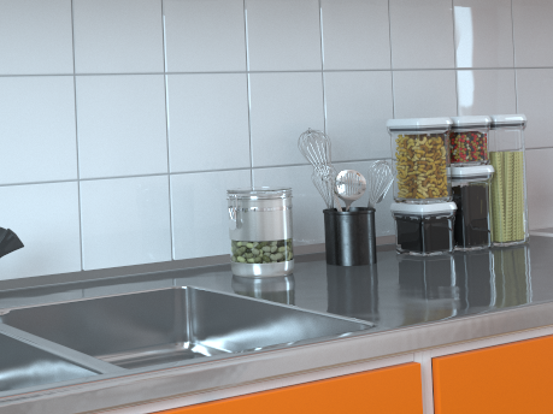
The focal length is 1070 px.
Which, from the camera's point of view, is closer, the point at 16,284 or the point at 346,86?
the point at 16,284

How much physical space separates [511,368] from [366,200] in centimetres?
78

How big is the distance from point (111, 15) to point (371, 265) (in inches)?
25.6

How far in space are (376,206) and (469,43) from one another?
448mm

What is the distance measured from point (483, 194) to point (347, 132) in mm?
291

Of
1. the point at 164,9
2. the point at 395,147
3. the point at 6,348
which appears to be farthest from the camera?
the point at 395,147

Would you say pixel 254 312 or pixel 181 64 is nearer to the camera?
pixel 254 312

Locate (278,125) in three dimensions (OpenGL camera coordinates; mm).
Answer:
(5, 160, -2119)

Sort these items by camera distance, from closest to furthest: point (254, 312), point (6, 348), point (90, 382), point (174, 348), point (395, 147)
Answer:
1. point (90, 382)
2. point (6, 348)
3. point (254, 312)
4. point (174, 348)
5. point (395, 147)

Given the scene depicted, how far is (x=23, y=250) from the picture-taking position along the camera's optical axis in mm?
1804

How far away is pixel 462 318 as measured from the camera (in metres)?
1.48

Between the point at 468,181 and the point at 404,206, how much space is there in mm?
138

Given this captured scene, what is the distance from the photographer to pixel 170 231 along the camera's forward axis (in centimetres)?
198

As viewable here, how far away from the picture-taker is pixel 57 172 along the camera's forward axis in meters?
1.83

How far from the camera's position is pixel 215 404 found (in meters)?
1.24

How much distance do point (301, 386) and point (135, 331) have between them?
1.65ft

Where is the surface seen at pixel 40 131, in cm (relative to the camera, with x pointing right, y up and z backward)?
(-41, 13, -181)

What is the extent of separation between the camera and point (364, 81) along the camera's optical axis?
2.25 meters

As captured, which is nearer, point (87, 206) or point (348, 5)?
point (87, 206)

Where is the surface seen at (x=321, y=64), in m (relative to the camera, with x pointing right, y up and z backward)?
(0.09, 0.29, -2.18)

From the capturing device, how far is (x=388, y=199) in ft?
7.54

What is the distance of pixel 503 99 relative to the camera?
250 cm

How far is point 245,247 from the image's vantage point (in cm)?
186
